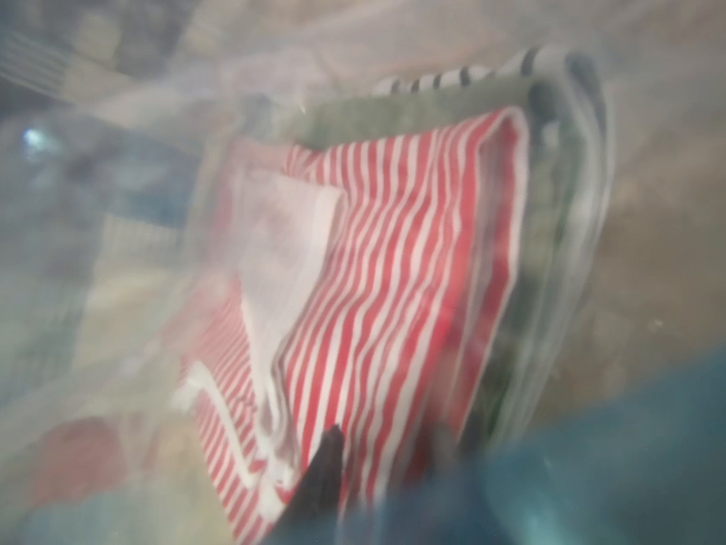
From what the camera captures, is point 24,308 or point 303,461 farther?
point 24,308

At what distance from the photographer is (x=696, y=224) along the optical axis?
0.080 meters

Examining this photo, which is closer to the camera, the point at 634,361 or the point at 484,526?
the point at 484,526

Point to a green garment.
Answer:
(426, 112)

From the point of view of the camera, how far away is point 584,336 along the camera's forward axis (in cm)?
9.6

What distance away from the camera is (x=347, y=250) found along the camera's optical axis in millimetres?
141

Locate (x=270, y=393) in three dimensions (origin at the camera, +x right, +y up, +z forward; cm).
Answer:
(-4.8, -5.9, 16.4)

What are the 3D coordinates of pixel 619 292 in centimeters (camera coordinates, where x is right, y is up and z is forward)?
(8.2, -0.6, 9.1)

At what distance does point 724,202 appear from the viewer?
7.6 centimetres

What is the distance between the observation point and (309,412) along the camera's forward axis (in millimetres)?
142

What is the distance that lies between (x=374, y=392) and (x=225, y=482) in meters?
0.115

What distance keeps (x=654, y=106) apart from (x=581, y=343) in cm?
7.5

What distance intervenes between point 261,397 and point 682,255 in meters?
0.182

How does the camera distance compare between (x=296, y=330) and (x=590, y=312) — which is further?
(x=296, y=330)

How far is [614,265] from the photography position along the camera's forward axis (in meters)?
0.093

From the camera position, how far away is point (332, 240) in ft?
0.488

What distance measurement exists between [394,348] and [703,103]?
4.75 inches

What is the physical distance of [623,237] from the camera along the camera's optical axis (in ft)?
0.301
